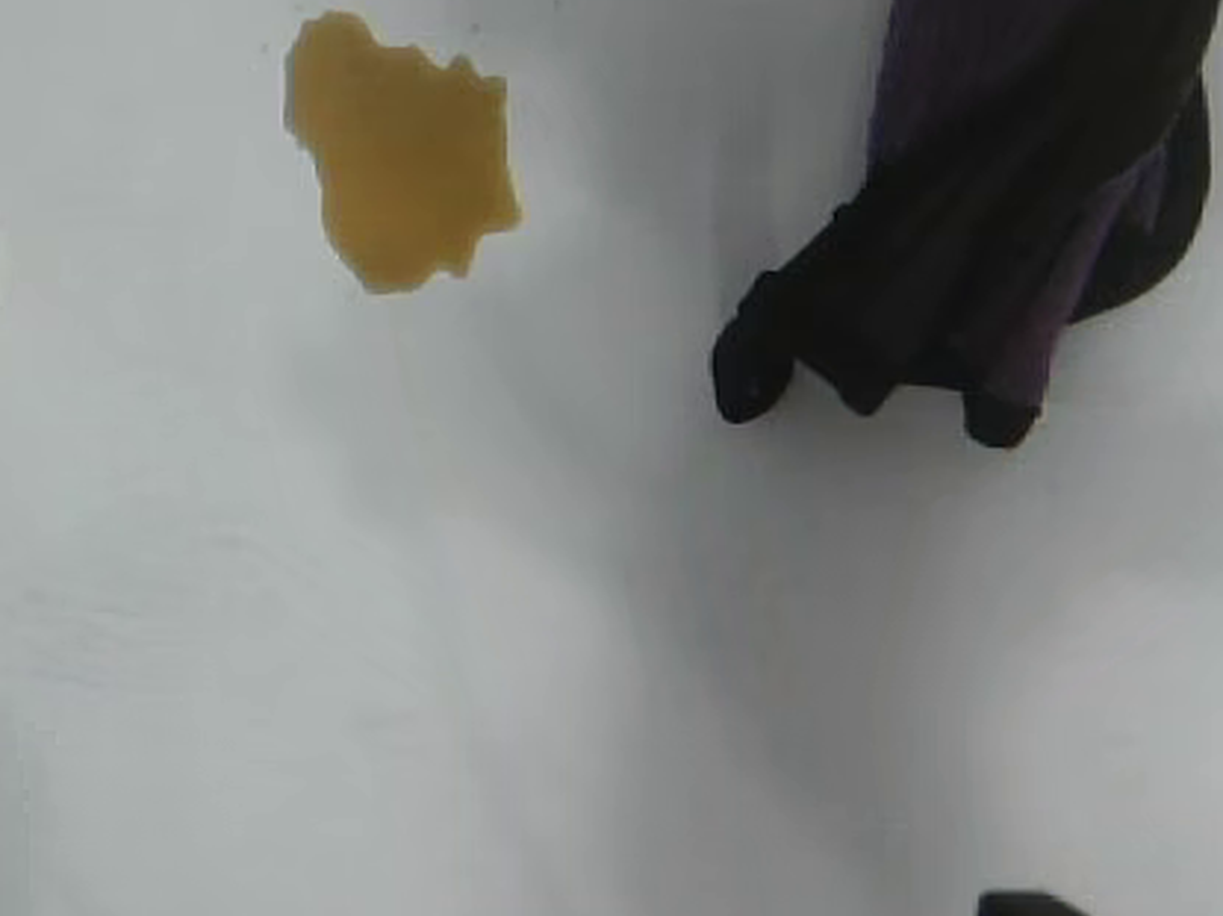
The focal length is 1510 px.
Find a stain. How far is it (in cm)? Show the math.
Position in the image: (408, 131)
Edge pixels: (389, 47), (418, 287)
Size in pixels = √((418 − 389)² + (287 − 47)²) = 242 px
Actual size ≈ 5.3 cm
Distance = focal length × actual size ÷ size in pixels = 1510 × 5.3 ÷ 242 = 33.1 cm
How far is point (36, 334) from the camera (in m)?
0.43
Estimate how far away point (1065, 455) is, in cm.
26.7
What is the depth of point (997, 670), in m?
0.28
